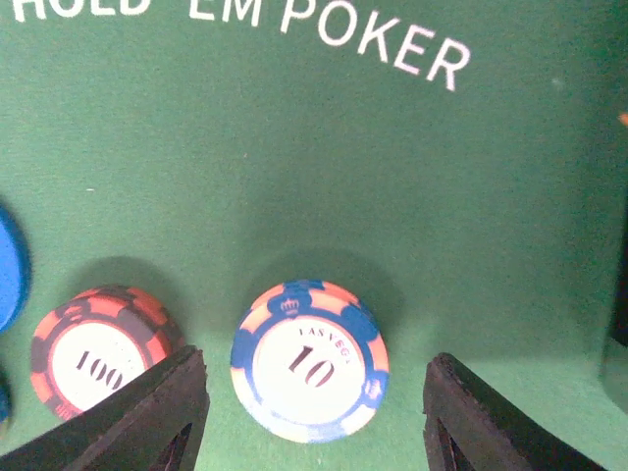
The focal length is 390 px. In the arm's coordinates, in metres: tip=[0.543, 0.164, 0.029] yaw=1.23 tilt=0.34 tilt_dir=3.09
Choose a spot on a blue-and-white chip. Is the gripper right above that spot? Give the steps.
Blue-and-white chip: at (310, 357)
Spot straight below the gripper: (318, 371)
Error right in the image ≈ -0.001 m
Error up in the image ≈ 0.004 m
Image right, in the arm's axes = (cos(yaw), sin(yaw)) = (cos(1.23), sin(1.23)) = (0.334, 0.942)
Image up, in the arm's axes = (-sin(yaw), cos(yaw)) = (-0.942, 0.334)
Move = error right × image right + error up × image up = -0.001 × (0.334, 0.942) + 0.004 × (-0.942, 0.334) = (-0.004, 0.000) m
Target = tip + move = (0.543, 0.164) + (-0.004, 0.000) = (0.539, 0.164) m
Length of the move = √((-0.004)² + 0.000²) = 0.004 m
Lined up (within 0.02 m)? 0.004 < 0.02, so yes
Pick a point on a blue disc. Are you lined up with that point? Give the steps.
Blue disc: at (14, 252)
Spot straight below the gripper: (318, 371)
Error right in the image ≈ -0.086 m
Error up in the image ≈ 0.028 m
Image right, in the arm's axes = (cos(yaw), sin(yaw)) = (cos(1.23), sin(1.23)) = (0.334, 0.942)
Image up, in the arm's axes = (-sin(yaw), cos(yaw)) = (-0.942, 0.334)
Move = error right × image right + error up × image up = -0.086 × (0.334, 0.942) + 0.028 × (-0.942, 0.334) = (-0.055, -0.072) m
Target = tip + move = (0.543, 0.164) + (-0.055, -0.072) = (0.488, 0.092) m
Length of the move = √((-0.055)² + (-0.072)²) = 0.091 m
Lined up (within 0.02 m)? 0.091 ≥ 0.02, so no
